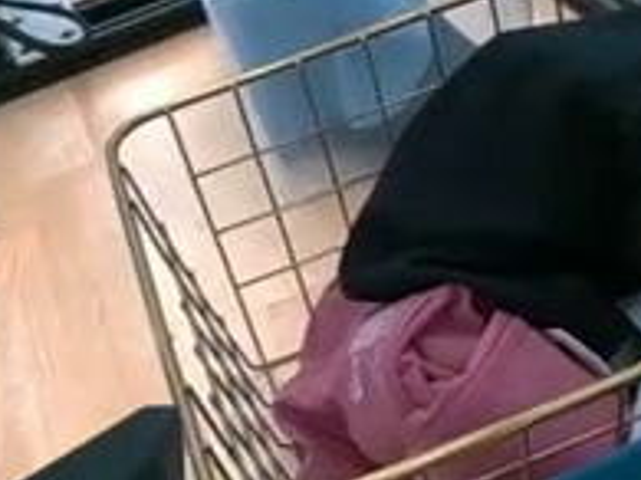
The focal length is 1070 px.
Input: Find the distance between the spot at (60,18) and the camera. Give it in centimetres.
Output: Around 76.7 cm
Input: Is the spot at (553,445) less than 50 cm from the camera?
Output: Yes
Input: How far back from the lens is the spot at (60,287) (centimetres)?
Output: Around 56.2 cm
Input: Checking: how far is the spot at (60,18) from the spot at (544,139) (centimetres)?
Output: Around 50.1 cm
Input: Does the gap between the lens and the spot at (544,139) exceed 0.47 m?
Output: No
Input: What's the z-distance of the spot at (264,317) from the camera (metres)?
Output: Around 0.506 m
